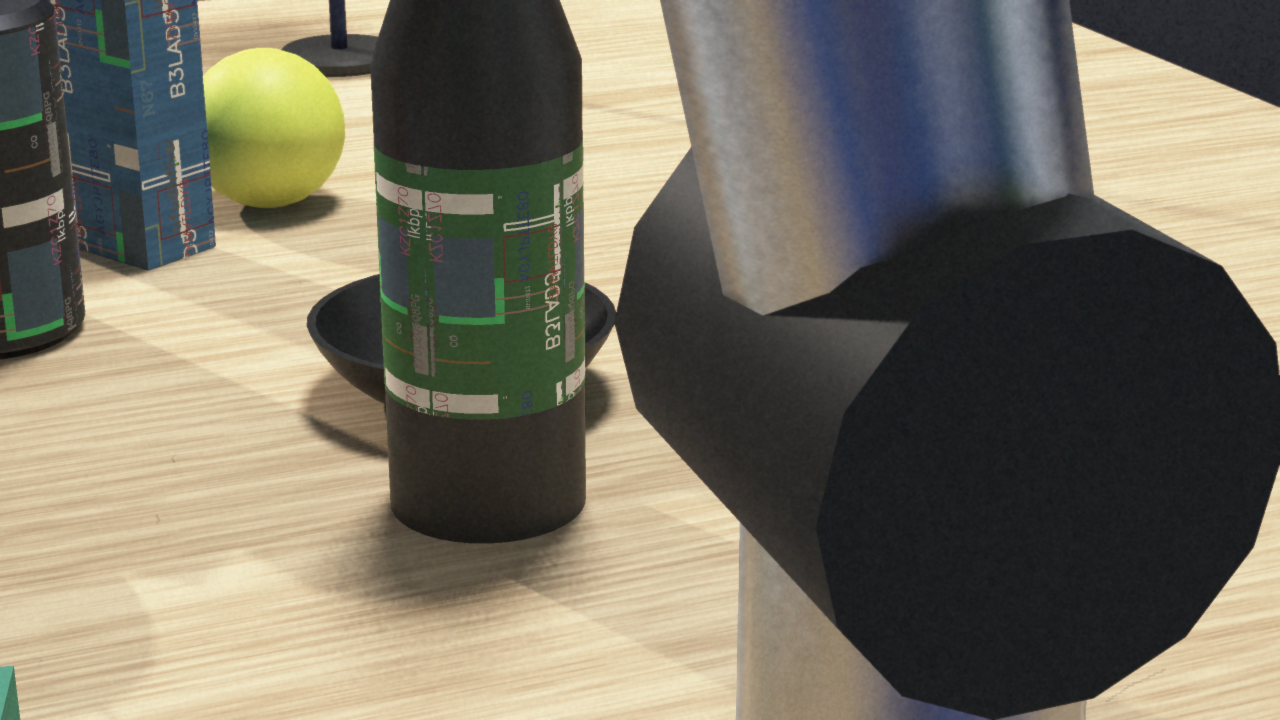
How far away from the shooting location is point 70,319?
2.617ft

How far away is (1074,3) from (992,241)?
341.4cm

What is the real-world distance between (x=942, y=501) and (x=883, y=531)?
0.010 m

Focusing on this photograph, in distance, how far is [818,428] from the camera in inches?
12.84

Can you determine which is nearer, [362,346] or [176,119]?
[362,346]

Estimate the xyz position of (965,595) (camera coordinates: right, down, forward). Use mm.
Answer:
(50, 36, 339)

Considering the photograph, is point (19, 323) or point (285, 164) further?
point (285, 164)

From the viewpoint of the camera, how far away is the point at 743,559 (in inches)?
15.24

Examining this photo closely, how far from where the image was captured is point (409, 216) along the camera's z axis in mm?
621

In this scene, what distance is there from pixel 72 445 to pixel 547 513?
0.552ft

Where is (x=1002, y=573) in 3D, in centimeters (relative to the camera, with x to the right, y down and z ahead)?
(5.6, 3.3, 34.0)

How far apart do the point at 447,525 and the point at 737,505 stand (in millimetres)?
300

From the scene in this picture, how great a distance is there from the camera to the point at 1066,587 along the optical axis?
34.6 cm

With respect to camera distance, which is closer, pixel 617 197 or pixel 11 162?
pixel 11 162

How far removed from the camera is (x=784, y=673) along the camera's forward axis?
14.81 inches

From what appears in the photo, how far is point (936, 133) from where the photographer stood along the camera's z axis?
0.324 m

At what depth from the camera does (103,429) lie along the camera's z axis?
0.730m
